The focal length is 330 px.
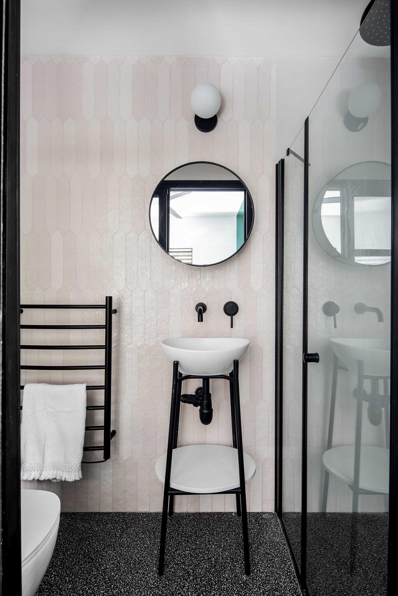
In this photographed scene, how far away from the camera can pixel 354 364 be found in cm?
83

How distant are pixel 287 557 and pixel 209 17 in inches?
93.4

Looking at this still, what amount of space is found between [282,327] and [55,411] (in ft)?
3.83

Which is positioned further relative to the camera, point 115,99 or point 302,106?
point 115,99

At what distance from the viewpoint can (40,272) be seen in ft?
5.83

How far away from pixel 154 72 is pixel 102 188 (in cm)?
67

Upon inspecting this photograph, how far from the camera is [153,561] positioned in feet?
4.59

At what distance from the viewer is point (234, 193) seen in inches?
68.1

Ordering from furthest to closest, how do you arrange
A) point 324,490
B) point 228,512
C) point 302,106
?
1. point 228,512
2. point 302,106
3. point 324,490

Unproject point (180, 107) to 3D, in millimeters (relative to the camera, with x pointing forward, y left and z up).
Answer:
(1761, 98, 1015)

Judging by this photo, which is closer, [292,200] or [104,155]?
[292,200]

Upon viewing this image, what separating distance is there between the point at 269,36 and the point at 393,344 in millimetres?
1648

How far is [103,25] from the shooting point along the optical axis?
4.98 feet

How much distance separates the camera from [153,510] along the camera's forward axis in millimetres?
1752

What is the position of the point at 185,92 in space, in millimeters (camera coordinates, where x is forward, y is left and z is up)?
(1759, 74, 1093)

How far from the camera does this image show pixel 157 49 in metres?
1.69

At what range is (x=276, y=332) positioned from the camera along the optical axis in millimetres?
1742

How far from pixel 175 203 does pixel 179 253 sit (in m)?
0.26

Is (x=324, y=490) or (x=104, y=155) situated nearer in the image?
(x=324, y=490)

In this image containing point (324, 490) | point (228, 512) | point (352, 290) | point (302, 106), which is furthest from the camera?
point (228, 512)

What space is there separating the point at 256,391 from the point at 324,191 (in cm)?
111

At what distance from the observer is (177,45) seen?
1658 millimetres

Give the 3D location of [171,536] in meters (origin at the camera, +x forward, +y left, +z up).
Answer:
(1.55, 0.13, -1.12)
